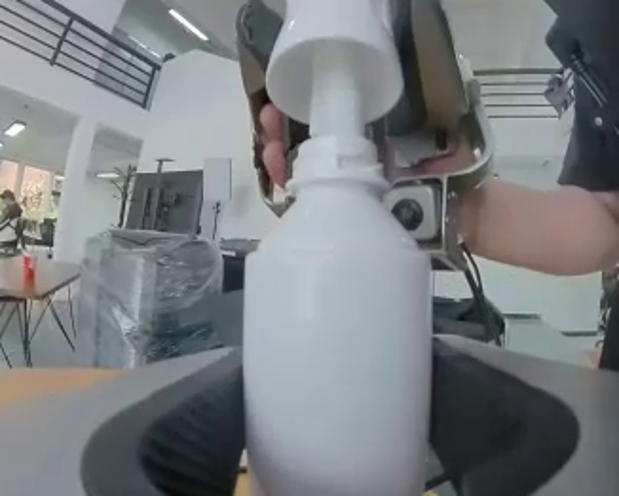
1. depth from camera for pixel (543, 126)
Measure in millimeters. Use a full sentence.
Along the camera's viewing axis, pixel (543, 126) is 3379 millimeters out.
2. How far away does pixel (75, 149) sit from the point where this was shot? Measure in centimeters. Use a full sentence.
The distance between the lens and pixel (75, 149) is 355.5 centimeters.
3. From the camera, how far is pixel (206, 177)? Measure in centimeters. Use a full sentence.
Pixel (206, 177) appears at a camera distance of 301.9 centimeters.
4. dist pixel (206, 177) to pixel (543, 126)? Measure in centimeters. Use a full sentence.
The distance from pixel (206, 177) to pixel (543, 126) is 498.4 centimeters.
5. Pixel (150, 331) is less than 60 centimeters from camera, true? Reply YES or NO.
NO
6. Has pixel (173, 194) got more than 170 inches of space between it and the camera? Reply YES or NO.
NO
